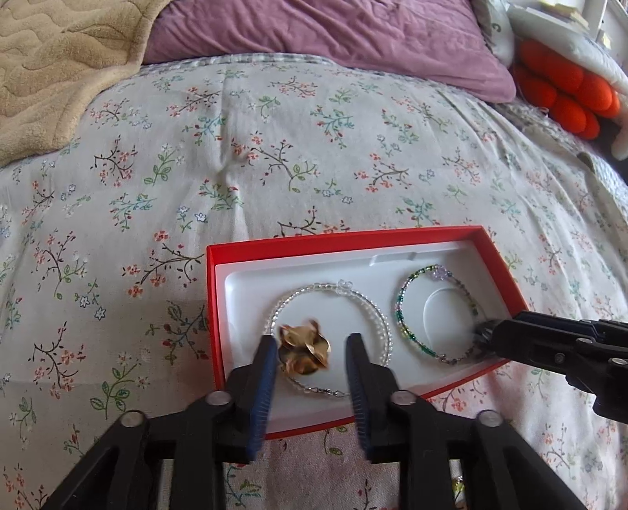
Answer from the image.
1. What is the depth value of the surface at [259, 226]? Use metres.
around 0.214 m
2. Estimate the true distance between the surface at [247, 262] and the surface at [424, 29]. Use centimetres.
around 60.8 cm
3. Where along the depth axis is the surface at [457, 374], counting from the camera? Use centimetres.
around 12.6 cm
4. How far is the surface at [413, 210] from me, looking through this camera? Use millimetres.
around 250 mm
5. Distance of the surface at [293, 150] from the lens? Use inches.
around 10.1 in
